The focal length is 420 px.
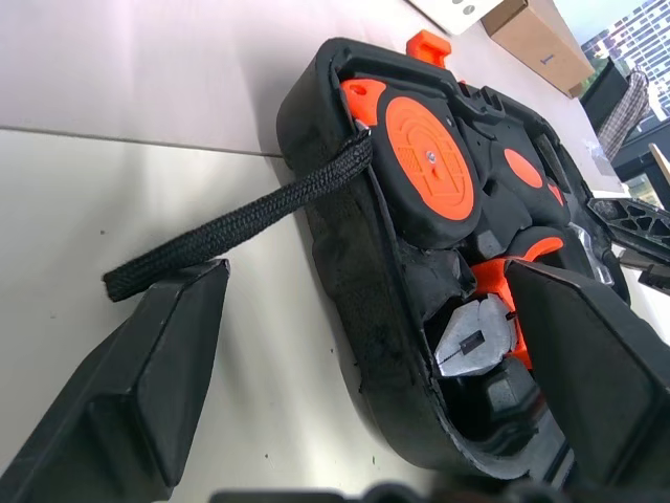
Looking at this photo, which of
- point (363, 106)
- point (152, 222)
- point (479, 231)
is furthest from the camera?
point (479, 231)

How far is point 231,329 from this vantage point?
0.355 ft

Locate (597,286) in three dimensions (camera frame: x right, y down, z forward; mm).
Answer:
(49, 7, 78)

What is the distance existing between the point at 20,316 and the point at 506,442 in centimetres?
12.9

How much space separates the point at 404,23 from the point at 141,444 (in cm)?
29.8

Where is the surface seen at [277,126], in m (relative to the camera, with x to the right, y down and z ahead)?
(-0.019, -0.042, 0.140)

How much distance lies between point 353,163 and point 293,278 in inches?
1.55

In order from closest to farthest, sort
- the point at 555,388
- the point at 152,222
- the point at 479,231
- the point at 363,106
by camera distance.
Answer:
1. the point at 555,388
2. the point at 152,222
3. the point at 363,106
4. the point at 479,231

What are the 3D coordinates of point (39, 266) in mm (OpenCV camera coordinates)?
(-61, 3, 85)

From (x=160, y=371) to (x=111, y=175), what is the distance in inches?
2.40

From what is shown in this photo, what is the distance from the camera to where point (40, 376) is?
78 millimetres

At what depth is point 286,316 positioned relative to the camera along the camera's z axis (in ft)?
0.396

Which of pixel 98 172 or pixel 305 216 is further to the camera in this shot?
pixel 305 216

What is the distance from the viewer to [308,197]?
0.358 feet

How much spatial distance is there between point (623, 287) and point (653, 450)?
242 millimetres

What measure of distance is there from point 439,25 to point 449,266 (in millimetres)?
262

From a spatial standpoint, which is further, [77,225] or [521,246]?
[521,246]

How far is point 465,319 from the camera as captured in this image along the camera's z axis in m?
0.133

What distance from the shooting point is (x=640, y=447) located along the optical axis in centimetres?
6.2

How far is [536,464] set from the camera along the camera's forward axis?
0.124m

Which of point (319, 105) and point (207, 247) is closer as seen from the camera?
point (207, 247)

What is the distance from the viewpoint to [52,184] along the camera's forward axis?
0.093 metres

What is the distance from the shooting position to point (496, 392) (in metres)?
0.133
